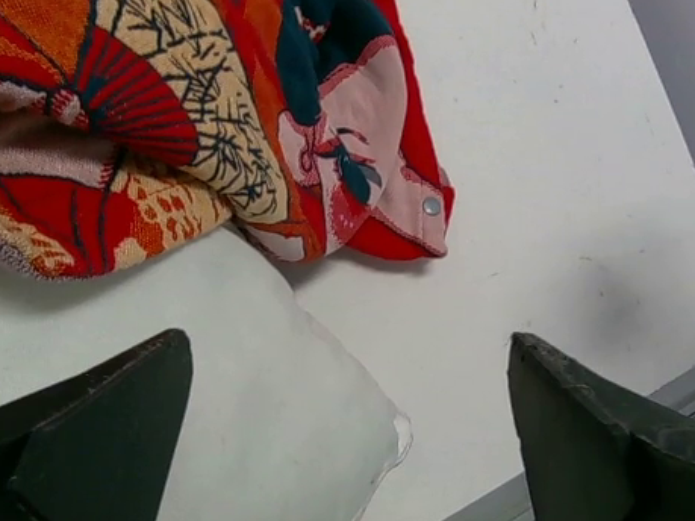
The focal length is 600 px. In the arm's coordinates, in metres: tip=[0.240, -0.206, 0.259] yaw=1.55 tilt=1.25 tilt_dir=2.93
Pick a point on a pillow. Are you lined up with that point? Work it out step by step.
Pillow: pixel (236, 411)
Going straight down, the gripper lands at: (230, 389)
Error right in the image ≈ 0.004 m
Error up in the image ≈ -0.008 m
Image right, in the arm's axes = (cos(yaw), sin(yaw)) = (cos(1.55), sin(1.55)) = (0.021, 1.000)
Image up, in the arm's axes = (-sin(yaw), cos(yaw)) = (-1.000, 0.021)
Move = error right × image right + error up × image up = 0.004 × (0.021, 1.000) + (-0.008) × (-1.000, 0.021) = (0.008, 0.004) m
New position = tip + move = (0.240, -0.206) + (0.008, 0.004) = (0.248, -0.202) m
Distance to move = √(0.008² + 0.004²) = 0.009 m
Lined up (within 0.02 m)? 0.009 < 0.02, so yes
